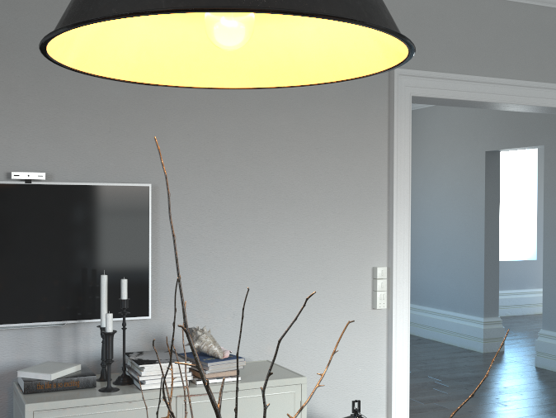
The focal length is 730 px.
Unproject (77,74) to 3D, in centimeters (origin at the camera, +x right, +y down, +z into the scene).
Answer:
(-87, -59, 317)

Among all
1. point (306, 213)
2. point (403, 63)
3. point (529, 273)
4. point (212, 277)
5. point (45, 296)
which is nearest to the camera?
point (403, 63)

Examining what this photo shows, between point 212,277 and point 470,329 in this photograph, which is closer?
point 212,277

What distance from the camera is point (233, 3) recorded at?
0.77m

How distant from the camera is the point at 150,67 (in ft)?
3.92

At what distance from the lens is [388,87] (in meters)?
3.89

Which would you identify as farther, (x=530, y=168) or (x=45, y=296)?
(x=530, y=168)

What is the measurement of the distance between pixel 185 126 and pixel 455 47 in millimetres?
1645

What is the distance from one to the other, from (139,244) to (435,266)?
5.67 meters

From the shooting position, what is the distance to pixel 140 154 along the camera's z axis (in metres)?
3.29

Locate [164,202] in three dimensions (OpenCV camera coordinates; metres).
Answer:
(-0.52, -0.03, 3.34)

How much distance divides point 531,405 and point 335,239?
2780mm

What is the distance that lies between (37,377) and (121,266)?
0.64 m

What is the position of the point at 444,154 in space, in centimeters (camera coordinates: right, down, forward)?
(185, -60, 826)

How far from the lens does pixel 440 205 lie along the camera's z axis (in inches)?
327

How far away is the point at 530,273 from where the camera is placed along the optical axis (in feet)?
34.7

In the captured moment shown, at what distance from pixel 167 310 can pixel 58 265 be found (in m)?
0.55

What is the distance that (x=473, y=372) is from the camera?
667 cm

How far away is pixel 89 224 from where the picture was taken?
3.15 meters

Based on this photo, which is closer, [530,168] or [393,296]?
[393,296]

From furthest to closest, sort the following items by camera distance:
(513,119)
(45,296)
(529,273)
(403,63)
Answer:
1. (529,273)
2. (513,119)
3. (45,296)
4. (403,63)

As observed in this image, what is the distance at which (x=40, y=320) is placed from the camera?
10.0 feet

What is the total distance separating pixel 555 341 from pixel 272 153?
4.36 metres
